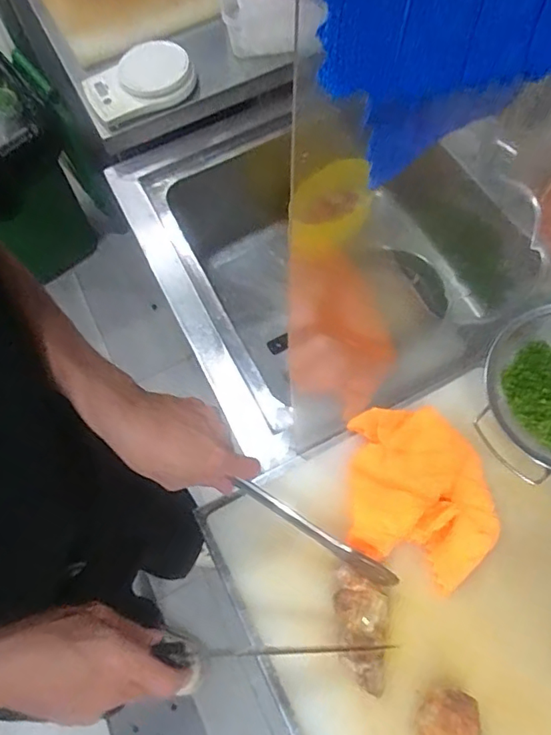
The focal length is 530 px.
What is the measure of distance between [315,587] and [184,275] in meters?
0.52

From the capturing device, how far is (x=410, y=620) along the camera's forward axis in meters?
0.56

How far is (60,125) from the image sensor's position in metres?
1.47

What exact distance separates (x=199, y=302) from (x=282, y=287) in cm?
33.6

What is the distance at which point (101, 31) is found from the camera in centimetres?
104.5

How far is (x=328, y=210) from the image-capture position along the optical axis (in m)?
1.12

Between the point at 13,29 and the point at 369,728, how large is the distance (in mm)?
1735

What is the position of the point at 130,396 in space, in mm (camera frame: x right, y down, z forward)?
(-123, 25, 452)

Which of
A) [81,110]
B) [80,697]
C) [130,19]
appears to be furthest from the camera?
[81,110]

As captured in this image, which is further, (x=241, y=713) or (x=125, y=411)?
(x=241, y=713)

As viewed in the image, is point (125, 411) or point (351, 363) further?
point (351, 363)

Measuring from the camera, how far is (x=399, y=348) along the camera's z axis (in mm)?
1011

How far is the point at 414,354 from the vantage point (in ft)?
3.22

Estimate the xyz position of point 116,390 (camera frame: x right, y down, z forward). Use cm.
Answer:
(-13.4, 1.9, 44.8)

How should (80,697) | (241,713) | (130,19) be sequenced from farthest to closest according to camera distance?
1. (241,713)
2. (130,19)
3. (80,697)

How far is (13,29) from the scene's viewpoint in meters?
1.42

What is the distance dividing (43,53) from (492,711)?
1.72 meters

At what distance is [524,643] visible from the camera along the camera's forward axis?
55.2 cm

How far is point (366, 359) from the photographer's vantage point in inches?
40.41

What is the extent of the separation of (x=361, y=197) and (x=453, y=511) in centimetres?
74.7

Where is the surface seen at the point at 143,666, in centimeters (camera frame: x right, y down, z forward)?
(-10.5, 23.8, 42.2)

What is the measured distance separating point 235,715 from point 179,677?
38.48 inches
